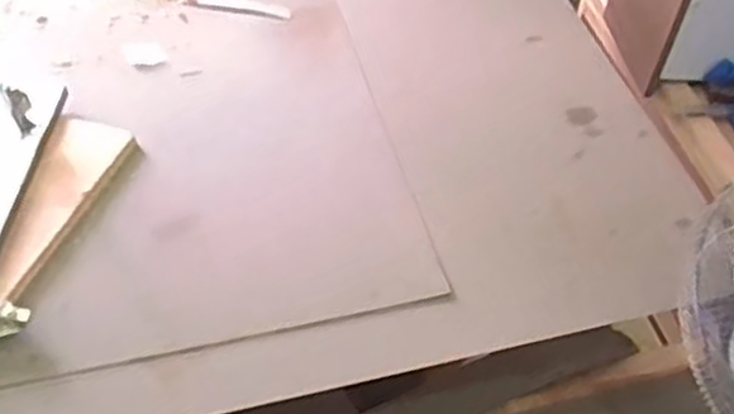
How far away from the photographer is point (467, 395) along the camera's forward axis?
49.56 inches

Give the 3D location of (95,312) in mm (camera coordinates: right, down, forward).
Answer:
(-337, 136, 1100)

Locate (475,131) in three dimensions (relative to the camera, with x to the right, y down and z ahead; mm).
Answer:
(168, -113, 1313)

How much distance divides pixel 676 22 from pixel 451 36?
0.417m

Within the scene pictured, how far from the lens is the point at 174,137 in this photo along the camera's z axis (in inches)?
51.85

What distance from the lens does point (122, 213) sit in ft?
3.979

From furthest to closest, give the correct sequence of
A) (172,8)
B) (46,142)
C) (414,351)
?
(172,8) > (46,142) > (414,351)

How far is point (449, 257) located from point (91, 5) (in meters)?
0.782

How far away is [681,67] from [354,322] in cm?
92.7

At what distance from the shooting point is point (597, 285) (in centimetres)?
111.7

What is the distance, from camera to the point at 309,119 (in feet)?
4.420

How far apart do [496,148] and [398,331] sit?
35.9 cm

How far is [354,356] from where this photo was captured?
1.060m

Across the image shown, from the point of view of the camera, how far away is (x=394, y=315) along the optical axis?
1.086 meters

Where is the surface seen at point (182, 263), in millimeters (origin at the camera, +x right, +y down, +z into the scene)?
(-242, 80, 1165)

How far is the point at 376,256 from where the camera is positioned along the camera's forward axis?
3.751ft

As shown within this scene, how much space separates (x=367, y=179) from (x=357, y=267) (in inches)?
6.09

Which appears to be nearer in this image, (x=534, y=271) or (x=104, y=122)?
(x=534, y=271)

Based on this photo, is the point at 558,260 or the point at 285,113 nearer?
the point at 558,260

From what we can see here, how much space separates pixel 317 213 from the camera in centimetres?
120.7

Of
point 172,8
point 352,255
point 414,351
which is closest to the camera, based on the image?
point 414,351

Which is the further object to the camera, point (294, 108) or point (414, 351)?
point (294, 108)

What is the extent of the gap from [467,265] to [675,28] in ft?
2.564
